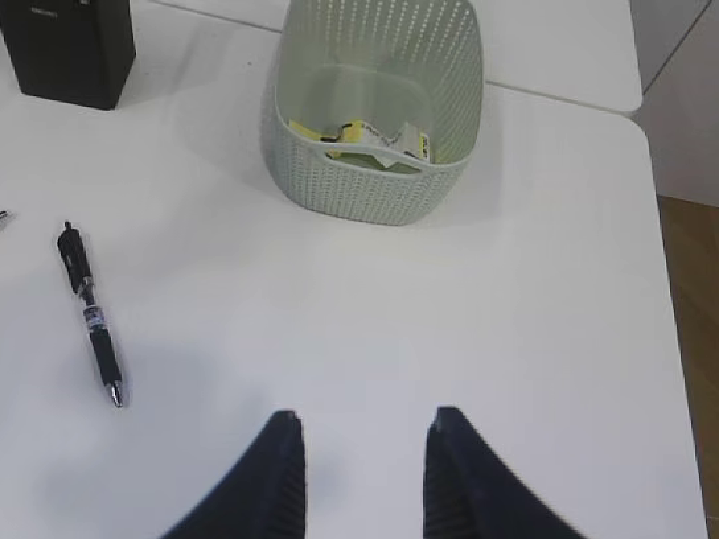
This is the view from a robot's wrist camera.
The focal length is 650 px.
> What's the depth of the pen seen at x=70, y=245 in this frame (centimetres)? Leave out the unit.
45.5
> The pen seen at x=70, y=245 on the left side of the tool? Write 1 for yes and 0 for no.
1
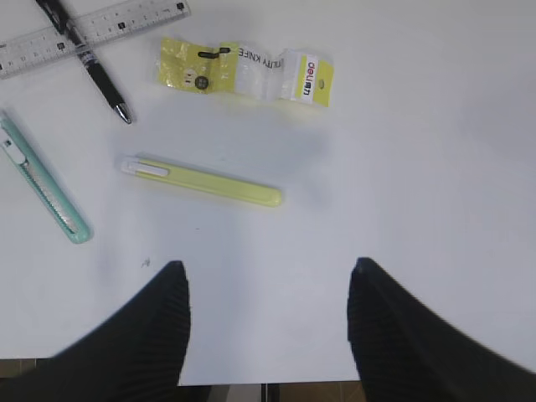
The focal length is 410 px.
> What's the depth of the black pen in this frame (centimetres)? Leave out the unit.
33.3
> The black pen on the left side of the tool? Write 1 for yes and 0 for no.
1
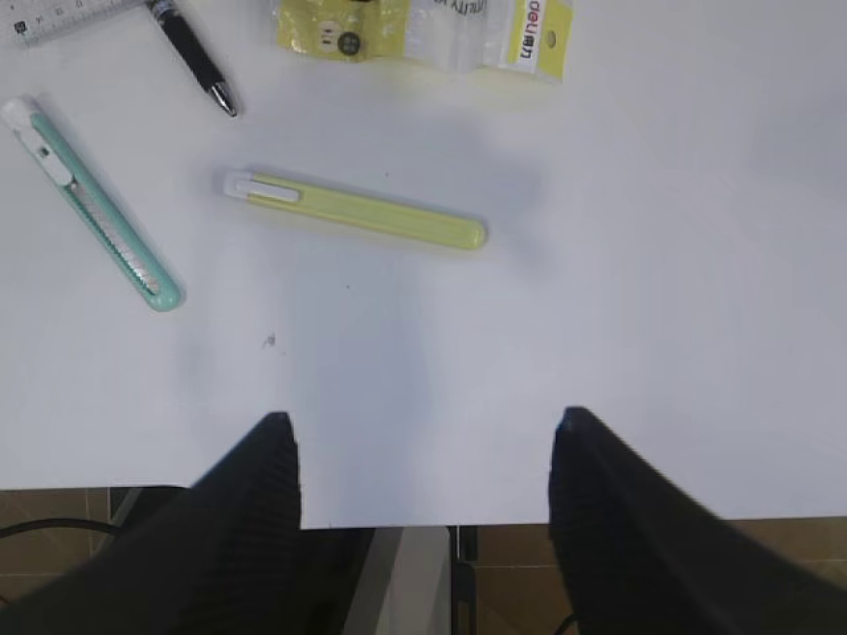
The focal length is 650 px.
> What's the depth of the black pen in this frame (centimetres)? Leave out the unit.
31.7
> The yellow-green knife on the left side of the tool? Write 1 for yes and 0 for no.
1
